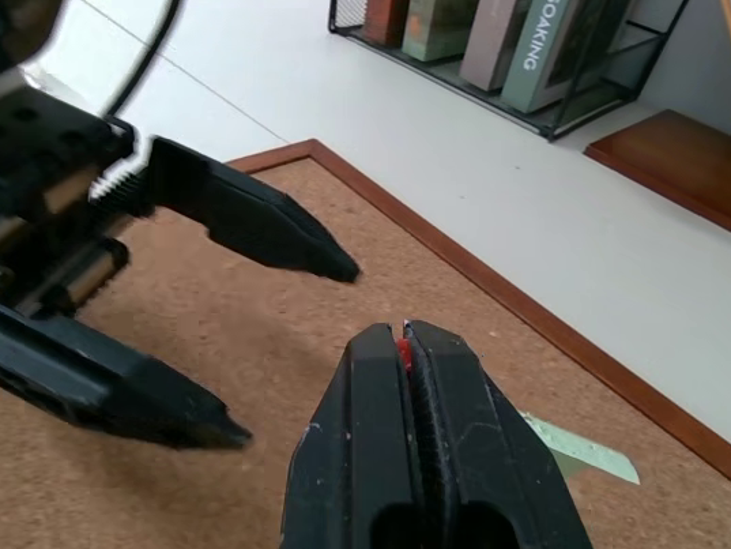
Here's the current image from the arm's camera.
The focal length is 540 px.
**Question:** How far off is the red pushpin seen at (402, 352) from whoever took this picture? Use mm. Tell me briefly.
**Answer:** 85 mm, roughly.

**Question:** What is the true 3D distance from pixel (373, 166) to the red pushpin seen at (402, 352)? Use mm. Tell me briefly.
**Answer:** About 332 mm apart.

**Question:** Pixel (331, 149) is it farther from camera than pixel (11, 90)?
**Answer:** yep

